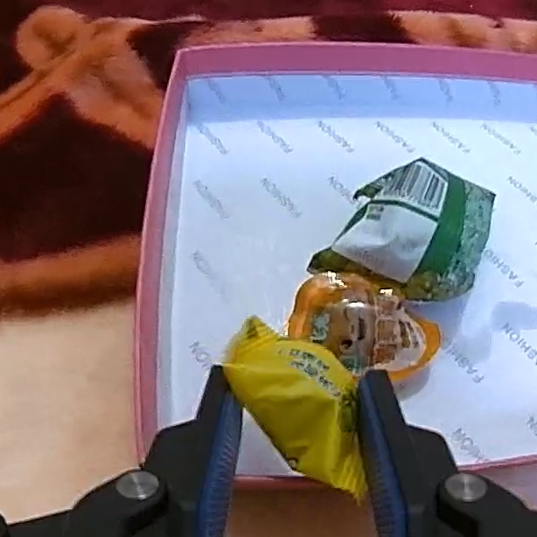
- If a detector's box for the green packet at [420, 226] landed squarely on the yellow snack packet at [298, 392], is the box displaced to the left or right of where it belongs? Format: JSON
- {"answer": "left"}
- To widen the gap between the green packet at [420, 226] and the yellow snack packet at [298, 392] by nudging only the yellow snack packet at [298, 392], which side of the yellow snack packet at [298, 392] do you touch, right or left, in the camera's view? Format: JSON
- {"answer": "right"}
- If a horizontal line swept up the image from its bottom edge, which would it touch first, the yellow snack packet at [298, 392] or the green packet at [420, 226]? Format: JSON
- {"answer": "the yellow snack packet"}
